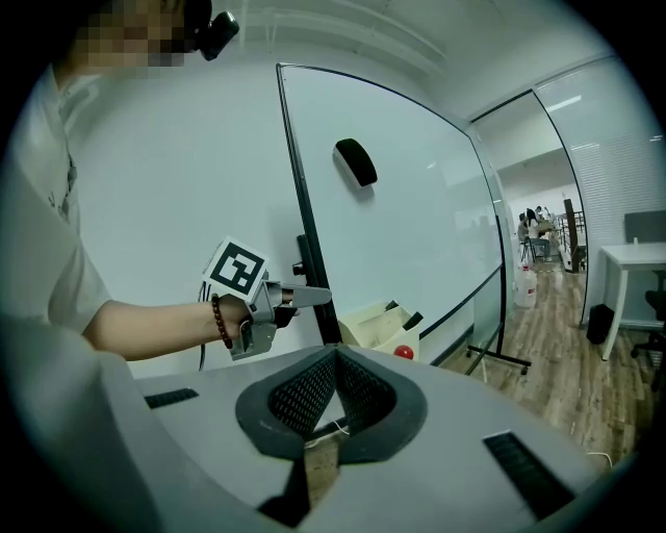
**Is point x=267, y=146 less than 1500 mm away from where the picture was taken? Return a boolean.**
true

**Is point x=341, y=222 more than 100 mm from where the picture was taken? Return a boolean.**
true

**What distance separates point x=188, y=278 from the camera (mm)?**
520

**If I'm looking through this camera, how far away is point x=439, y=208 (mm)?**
444

